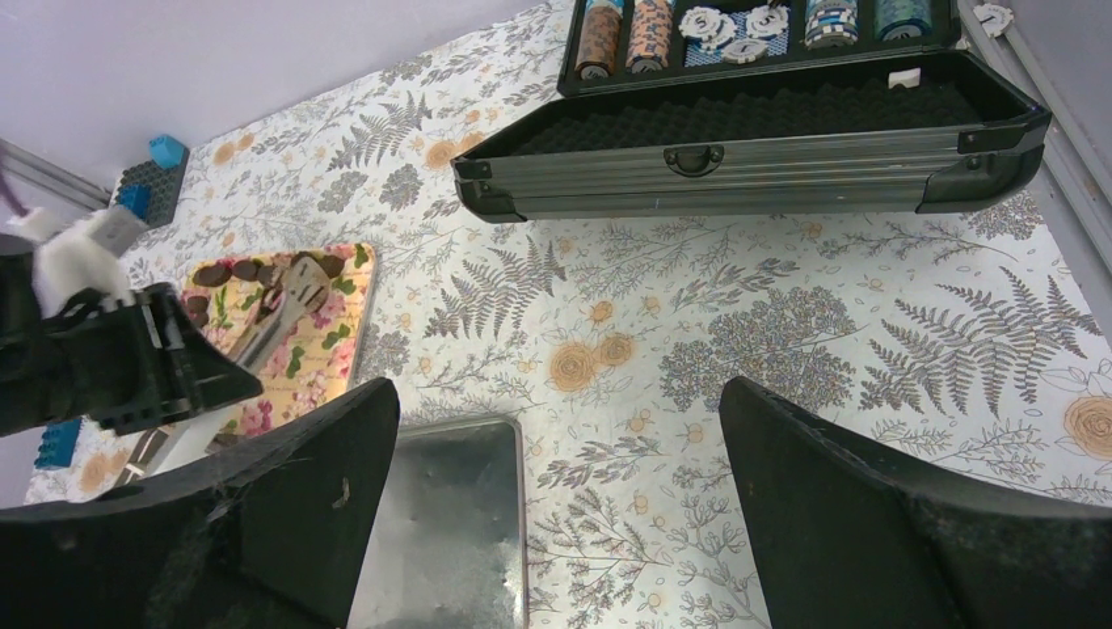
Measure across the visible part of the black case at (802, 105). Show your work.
Real span ~ 35.7 cm
Edges: (534, 111), (1034, 100)
Span in pixels = sqrt((1034 - 534)**2 + (111 - 100)**2) = 500 px
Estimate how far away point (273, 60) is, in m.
0.736
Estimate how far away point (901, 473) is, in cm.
8.1
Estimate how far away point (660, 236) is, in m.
0.516
